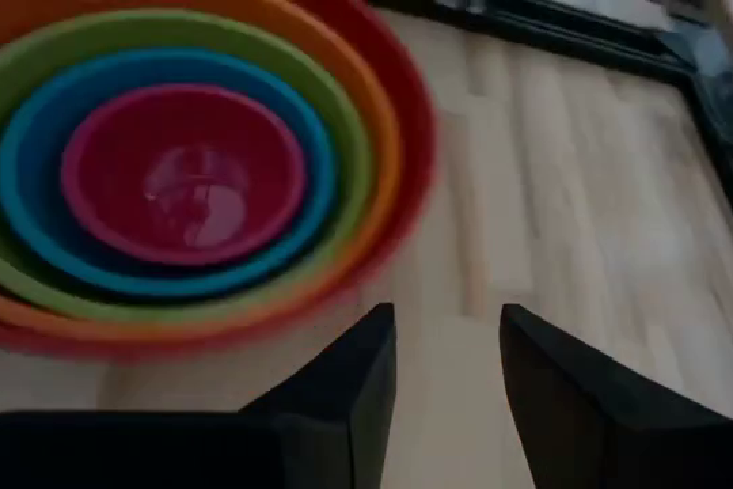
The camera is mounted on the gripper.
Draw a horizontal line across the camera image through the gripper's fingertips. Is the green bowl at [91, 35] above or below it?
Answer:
Above.
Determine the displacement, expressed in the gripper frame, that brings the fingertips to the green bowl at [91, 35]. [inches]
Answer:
7.0 inches to the left, 3.1 inches up and 6.3 inches forward.
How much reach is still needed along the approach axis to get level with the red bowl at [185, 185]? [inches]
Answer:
6.1 inches.
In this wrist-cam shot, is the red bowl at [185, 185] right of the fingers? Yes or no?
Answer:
No.
